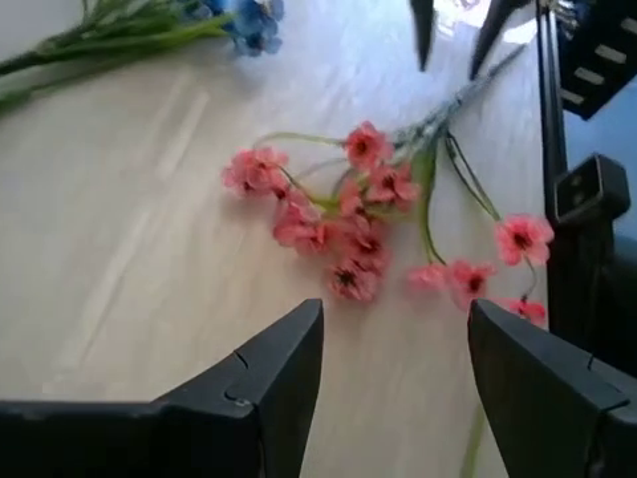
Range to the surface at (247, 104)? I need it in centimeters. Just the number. 33
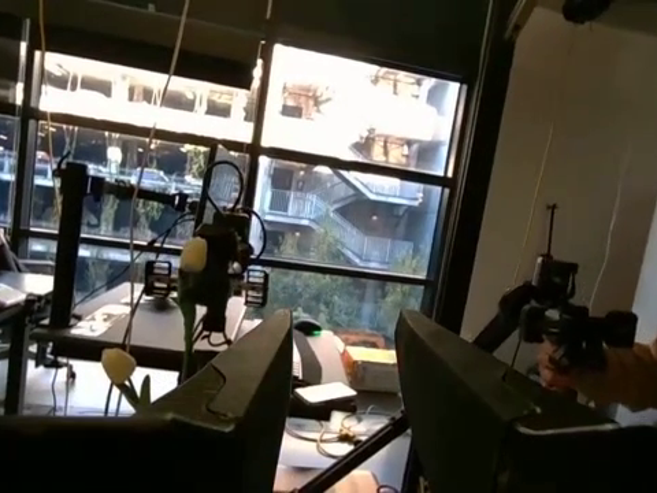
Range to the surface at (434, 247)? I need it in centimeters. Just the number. 369
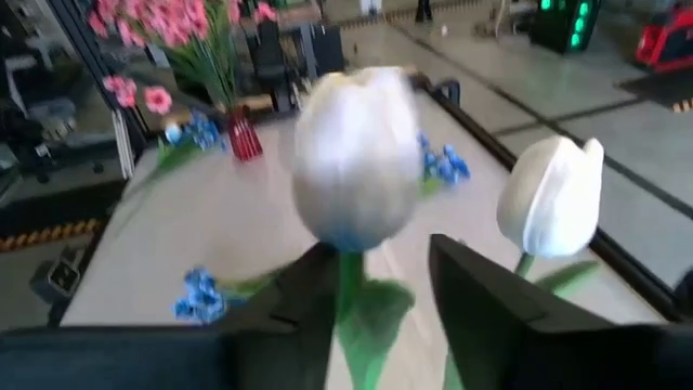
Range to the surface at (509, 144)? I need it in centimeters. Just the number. 218
